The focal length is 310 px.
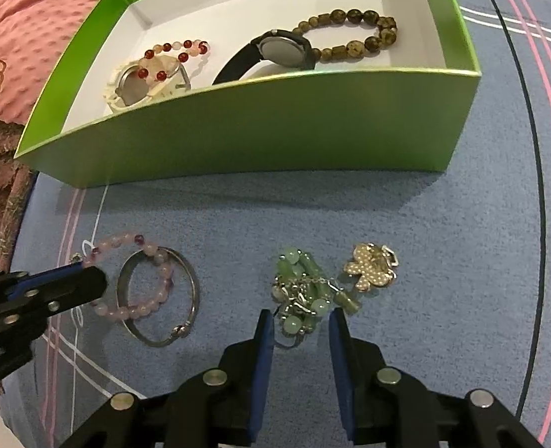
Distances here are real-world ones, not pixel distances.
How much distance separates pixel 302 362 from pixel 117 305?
12.7cm

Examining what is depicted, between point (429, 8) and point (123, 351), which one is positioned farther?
point (123, 351)

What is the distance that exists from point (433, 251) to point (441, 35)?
0.346 feet

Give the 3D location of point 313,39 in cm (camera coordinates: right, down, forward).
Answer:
(2.4, -12.9, 18.6)

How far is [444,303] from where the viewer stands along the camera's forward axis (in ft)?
0.397

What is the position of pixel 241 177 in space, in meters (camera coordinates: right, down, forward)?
(-0.019, -0.027, 0.173)

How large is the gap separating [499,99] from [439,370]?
15.5 cm

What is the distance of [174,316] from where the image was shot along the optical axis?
0.163 metres

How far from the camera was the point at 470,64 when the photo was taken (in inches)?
2.99

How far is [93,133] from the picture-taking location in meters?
0.133

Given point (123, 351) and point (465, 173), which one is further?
point (123, 351)

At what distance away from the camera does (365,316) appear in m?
0.132

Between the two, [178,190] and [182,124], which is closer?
[182,124]

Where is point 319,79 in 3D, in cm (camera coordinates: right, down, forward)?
(1.3, -4.6, 9.0)

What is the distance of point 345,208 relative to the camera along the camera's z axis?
5.85 inches

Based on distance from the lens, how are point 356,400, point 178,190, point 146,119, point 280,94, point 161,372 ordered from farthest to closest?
point 178,190 > point 161,372 > point 146,119 > point 280,94 > point 356,400

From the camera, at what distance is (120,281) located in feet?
0.601

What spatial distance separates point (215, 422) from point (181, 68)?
21.0 centimetres

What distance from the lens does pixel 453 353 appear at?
0.113 m

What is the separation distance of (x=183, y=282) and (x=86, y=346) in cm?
10.4

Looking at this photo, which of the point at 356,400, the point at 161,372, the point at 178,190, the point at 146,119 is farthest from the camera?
the point at 178,190

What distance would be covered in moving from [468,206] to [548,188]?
53 millimetres

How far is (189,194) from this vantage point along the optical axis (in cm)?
18.2
